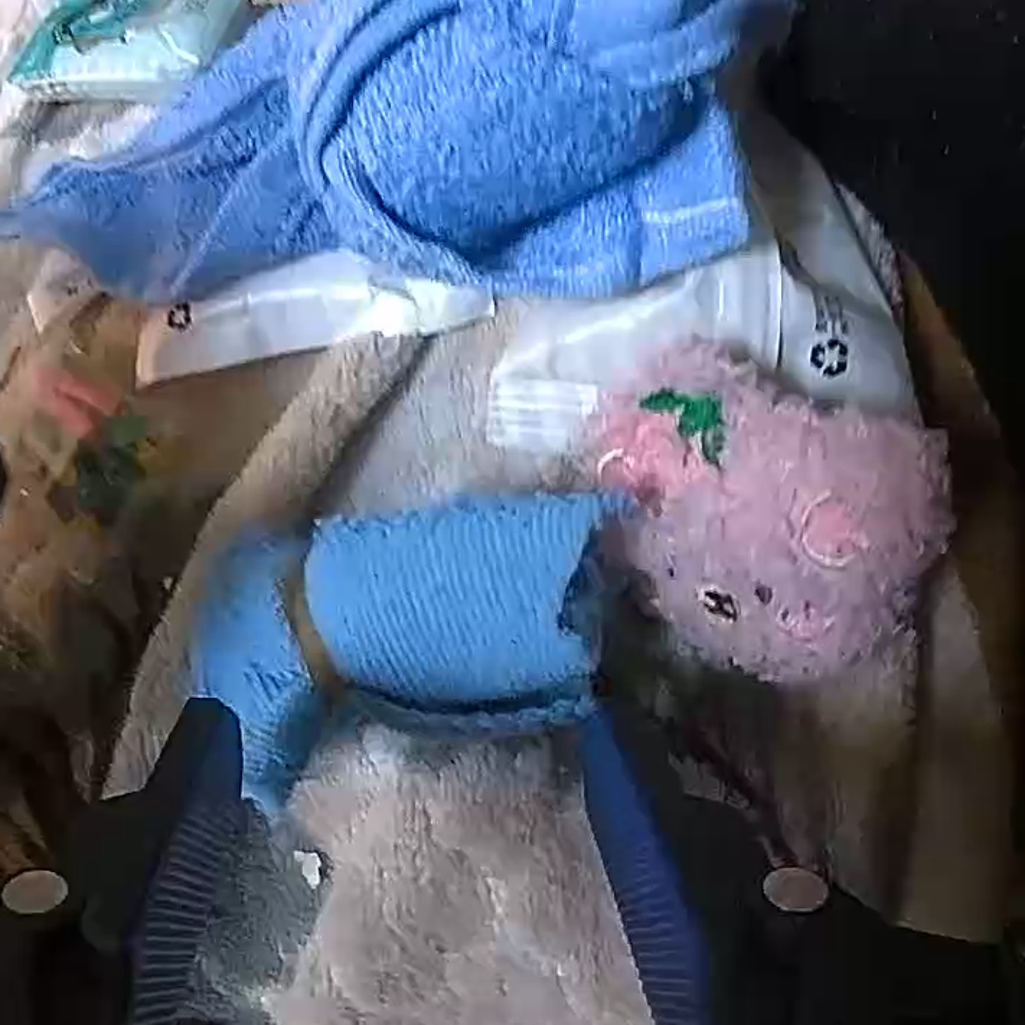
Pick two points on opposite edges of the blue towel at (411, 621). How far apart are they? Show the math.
True span ≈ 3.5 cm
Endpoints: (380, 517), (447, 737)
Apparent span = √((447 − 380)² + (737 − 517)²) = 230 px
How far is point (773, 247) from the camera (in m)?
0.123
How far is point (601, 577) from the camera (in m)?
0.133
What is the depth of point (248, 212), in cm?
16.8
